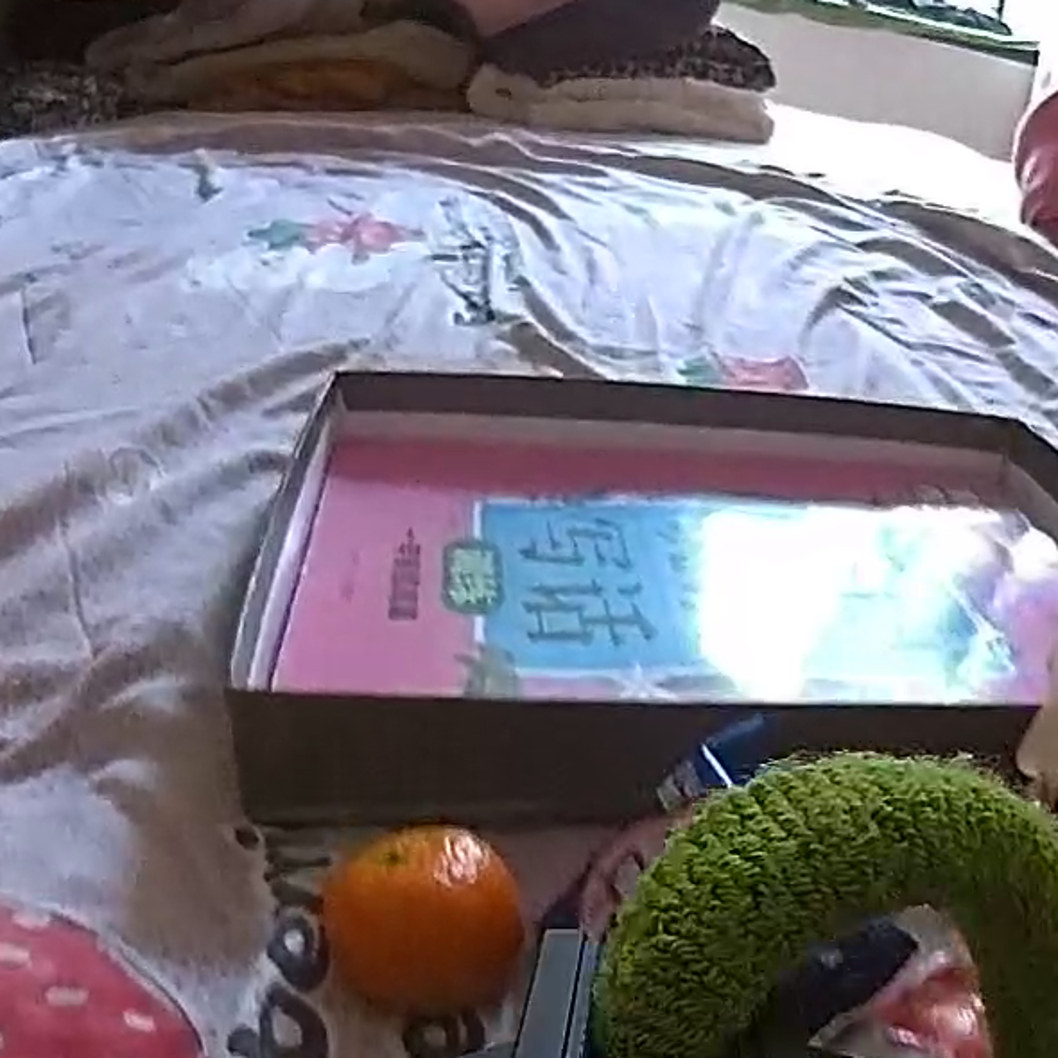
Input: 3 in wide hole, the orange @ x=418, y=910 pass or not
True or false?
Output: true
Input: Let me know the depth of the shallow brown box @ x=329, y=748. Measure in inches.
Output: roughly 9.9 in
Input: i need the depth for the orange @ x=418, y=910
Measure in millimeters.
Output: roughly 206 mm
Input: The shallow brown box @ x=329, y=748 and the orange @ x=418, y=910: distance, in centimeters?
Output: roughly 6.2 cm
